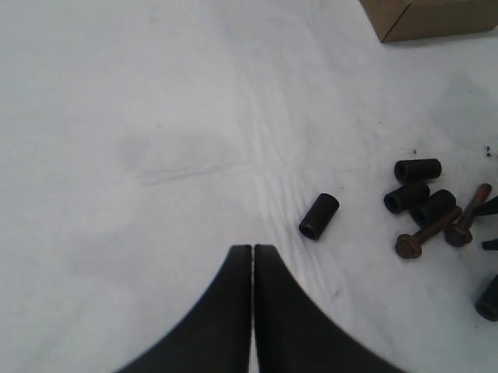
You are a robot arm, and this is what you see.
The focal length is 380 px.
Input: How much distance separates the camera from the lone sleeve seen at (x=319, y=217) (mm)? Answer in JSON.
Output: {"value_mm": 285}
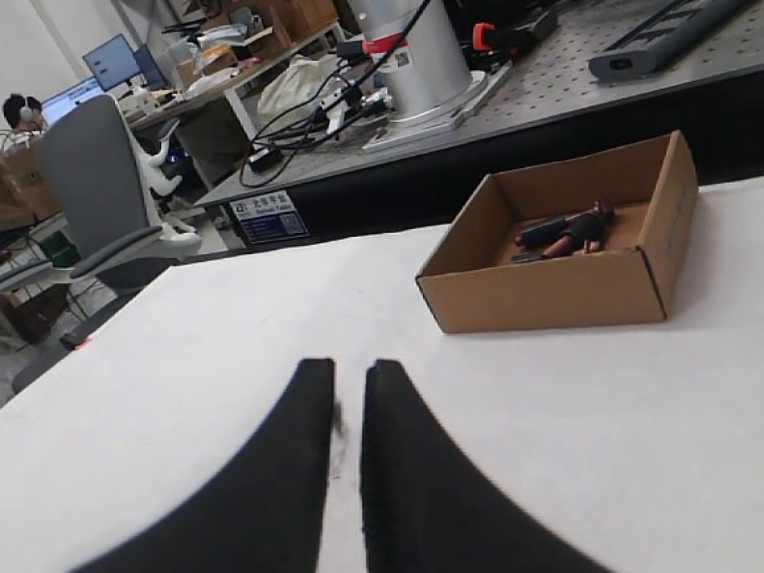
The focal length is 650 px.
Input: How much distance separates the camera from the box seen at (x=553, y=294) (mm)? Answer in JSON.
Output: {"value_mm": 394}
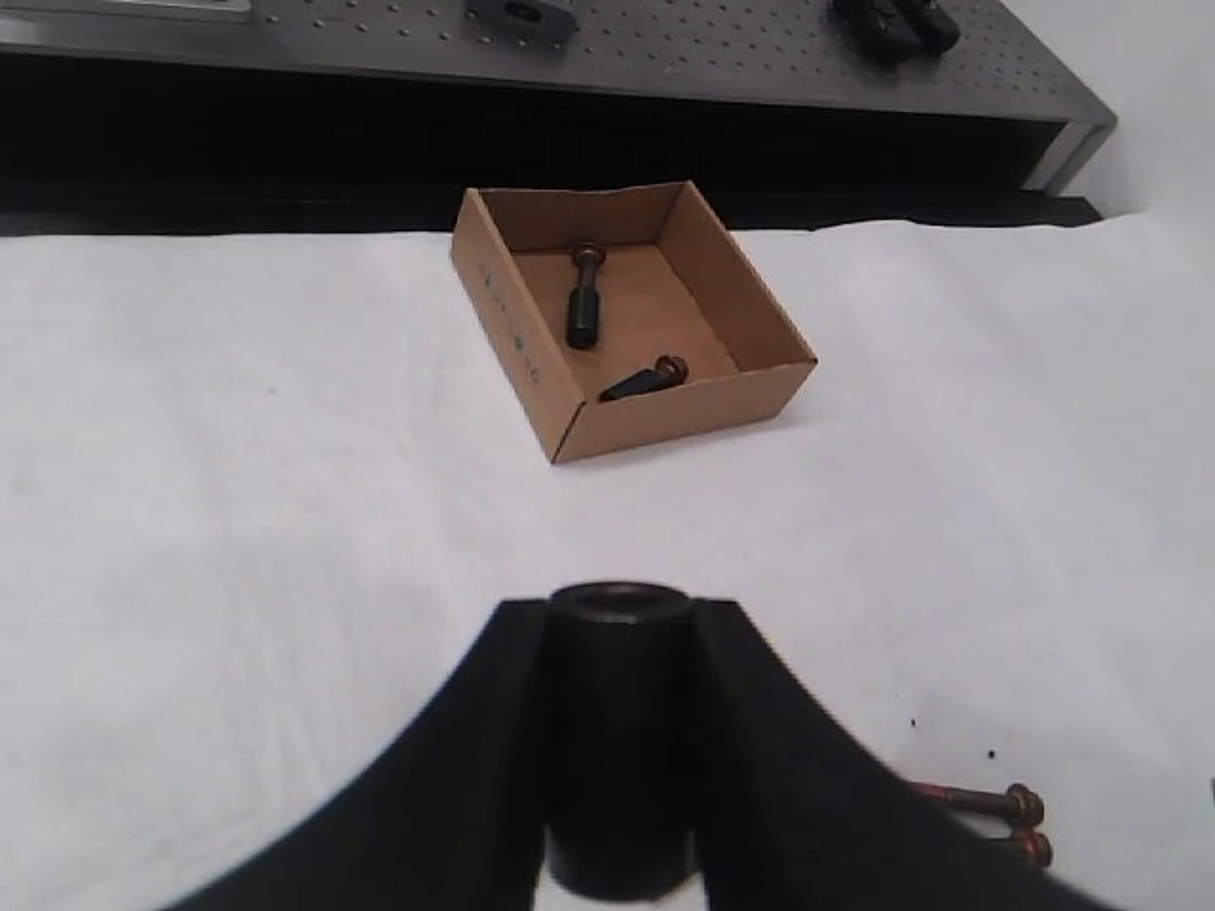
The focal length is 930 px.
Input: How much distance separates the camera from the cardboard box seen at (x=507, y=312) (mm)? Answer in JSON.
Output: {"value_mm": 474}
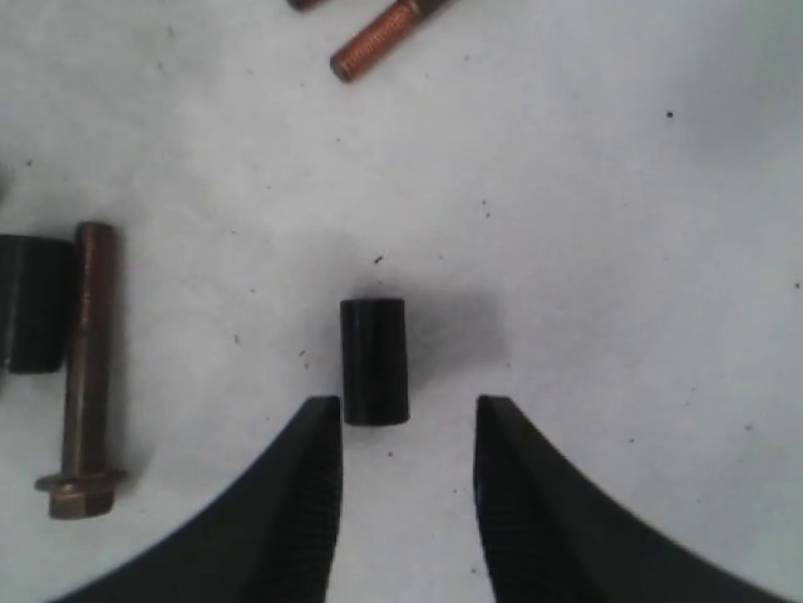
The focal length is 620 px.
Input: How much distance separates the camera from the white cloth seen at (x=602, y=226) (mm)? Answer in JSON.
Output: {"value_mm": 192}
